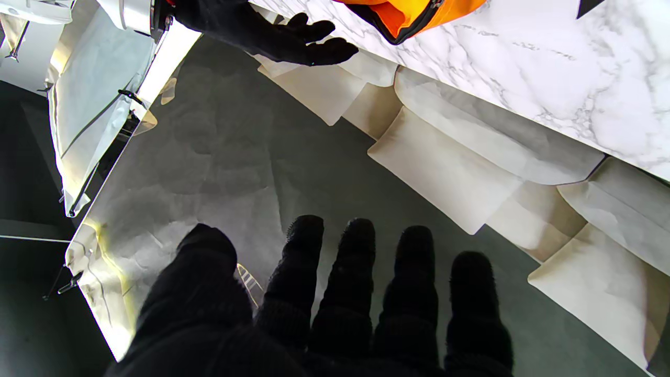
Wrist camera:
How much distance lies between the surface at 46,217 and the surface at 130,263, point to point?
about 3211 mm
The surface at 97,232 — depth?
about 1045 mm
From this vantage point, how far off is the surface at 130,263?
about 945 mm
